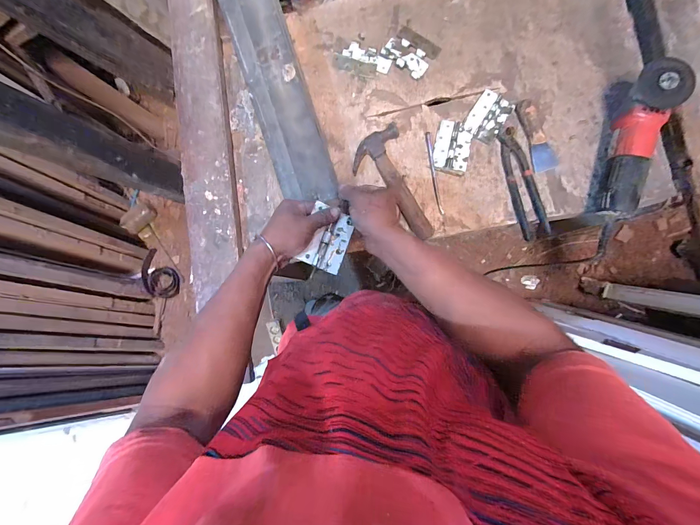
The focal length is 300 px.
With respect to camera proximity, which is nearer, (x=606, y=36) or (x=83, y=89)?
(x=606, y=36)

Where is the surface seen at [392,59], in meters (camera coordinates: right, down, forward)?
(0.088, -0.424, 0.630)

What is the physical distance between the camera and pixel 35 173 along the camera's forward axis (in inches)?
40.35

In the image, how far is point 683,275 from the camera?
96.5cm

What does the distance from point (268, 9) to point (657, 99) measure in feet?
2.297

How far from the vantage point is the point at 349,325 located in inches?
14.88

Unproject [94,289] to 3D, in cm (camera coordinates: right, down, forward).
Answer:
(-96.4, 10.1, 113.8)

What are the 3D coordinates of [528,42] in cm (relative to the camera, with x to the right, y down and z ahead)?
(36.9, -45.4, 62.4)

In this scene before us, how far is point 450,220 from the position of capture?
60.6 cm

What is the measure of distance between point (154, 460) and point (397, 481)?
0.721 feet

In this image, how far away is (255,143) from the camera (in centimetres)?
65.8

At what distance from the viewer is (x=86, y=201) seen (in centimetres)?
119.7

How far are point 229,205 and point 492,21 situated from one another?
668 millimetres

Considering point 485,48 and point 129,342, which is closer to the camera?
point 485,48

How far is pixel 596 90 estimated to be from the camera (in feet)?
1.951

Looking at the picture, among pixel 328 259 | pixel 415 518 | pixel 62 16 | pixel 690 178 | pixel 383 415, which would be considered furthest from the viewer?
pixel 62 16

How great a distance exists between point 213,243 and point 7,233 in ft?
2.655

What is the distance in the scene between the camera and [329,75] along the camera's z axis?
65.2 cm

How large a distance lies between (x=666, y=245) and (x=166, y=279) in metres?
1.888

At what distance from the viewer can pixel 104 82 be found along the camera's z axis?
129.8 cm

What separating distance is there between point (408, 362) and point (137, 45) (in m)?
1.486

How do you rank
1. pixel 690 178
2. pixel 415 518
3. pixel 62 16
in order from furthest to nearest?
pixel 62 16, pixel 690 178, pixel 415 518

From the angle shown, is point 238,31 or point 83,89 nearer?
point 238,31
